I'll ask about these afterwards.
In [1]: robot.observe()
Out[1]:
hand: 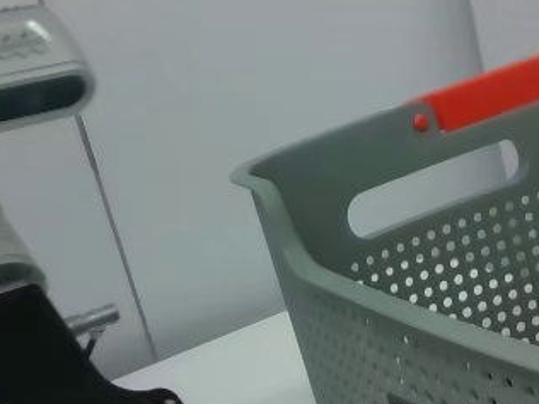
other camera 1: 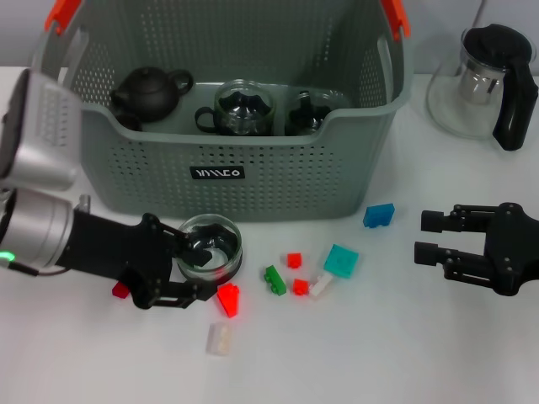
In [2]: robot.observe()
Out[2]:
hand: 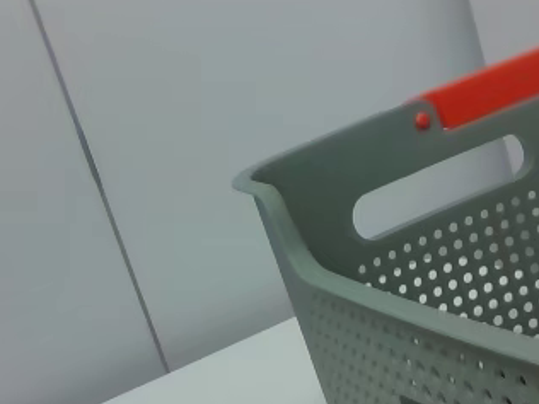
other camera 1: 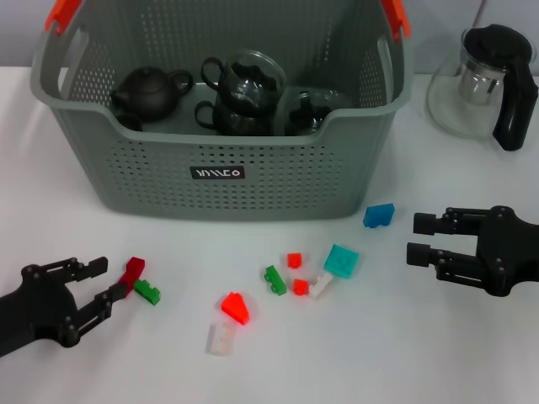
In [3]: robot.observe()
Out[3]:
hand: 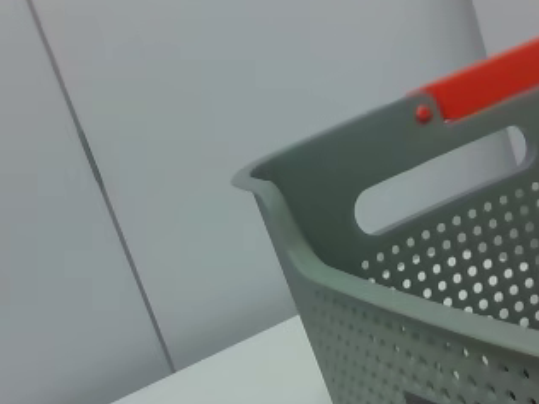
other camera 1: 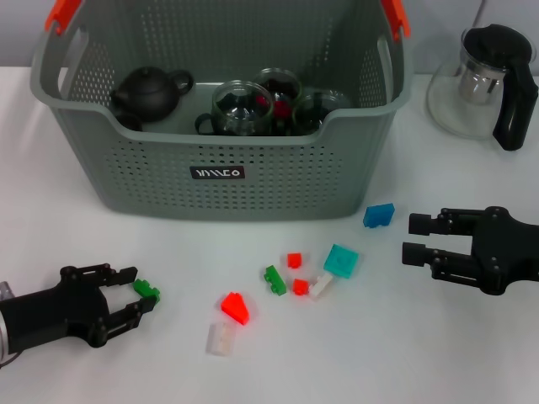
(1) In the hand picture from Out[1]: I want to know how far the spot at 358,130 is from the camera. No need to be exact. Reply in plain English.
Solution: Looking through the camera, the spot at 358,130 is about 57 cm away.
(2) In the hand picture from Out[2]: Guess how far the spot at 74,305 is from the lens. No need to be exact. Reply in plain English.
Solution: From where the picture was taken, the spot at 74,305 is about 86 cm away.
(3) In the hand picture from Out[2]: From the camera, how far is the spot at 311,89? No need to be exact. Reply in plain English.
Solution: From the lens, the spot at 311,89 is about 91 cm away.
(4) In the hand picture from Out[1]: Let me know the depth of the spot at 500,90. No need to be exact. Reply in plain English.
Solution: The spot at 500,90 sits 60 cm from the camera.
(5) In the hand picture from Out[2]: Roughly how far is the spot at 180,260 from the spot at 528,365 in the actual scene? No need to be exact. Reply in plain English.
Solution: From the spot at 180,260 to the spot at 528,365 it is 59 cm.
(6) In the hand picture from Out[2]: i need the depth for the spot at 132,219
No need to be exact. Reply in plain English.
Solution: The spot at 132,219 sits 87 cm from the camera.
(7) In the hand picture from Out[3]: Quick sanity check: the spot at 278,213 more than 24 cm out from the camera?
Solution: yes
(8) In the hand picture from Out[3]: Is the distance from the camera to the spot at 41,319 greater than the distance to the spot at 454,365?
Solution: yes
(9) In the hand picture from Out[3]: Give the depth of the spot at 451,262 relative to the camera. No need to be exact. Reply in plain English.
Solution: Looking through the camera, the spot at 451,262 is about 59 cm away.
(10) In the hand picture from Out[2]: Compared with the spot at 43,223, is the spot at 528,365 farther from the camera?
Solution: no
